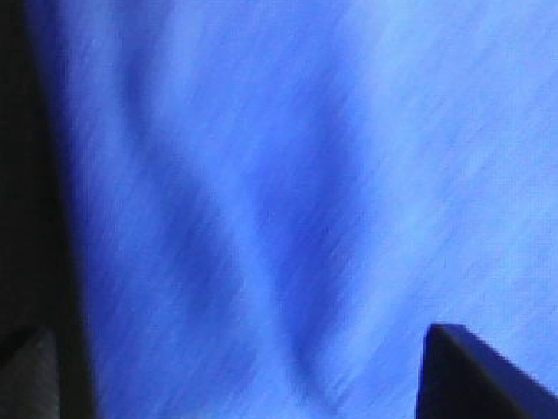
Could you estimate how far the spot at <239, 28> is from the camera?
around 6.1 inches

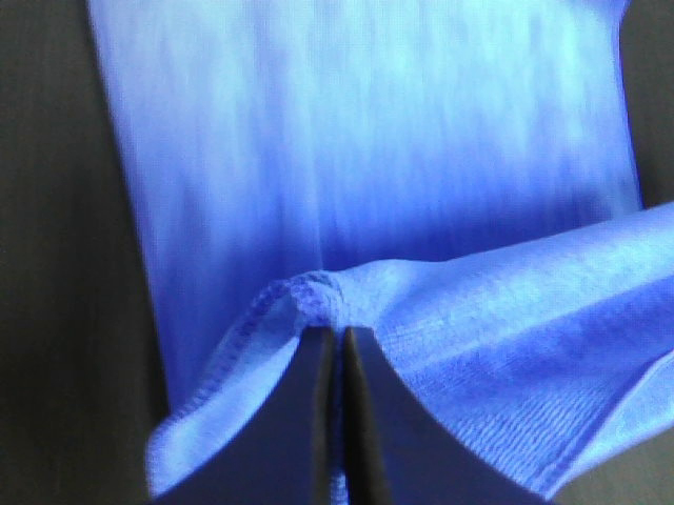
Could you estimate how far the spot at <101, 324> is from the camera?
around 7.7 inches

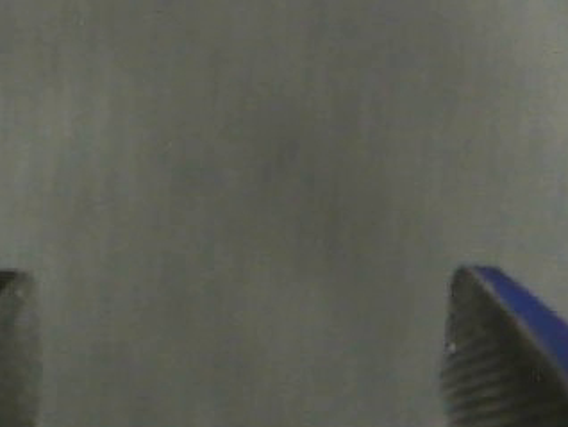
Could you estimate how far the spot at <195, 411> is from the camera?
around 15.7 inches

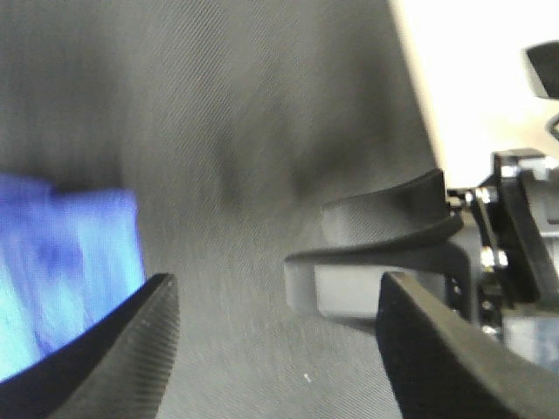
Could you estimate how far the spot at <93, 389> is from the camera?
around 2.7 inches

